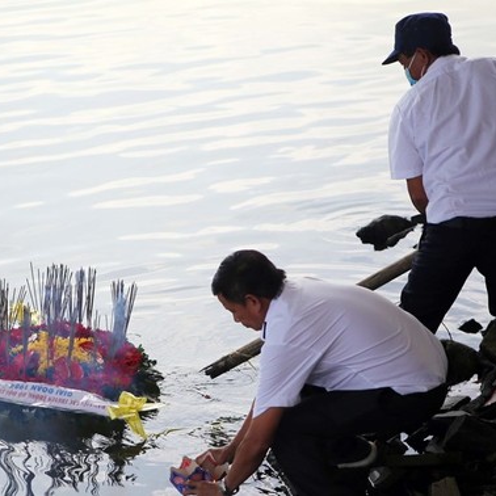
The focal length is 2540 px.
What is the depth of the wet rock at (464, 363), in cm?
1399.1
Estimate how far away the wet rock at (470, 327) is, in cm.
1588.5
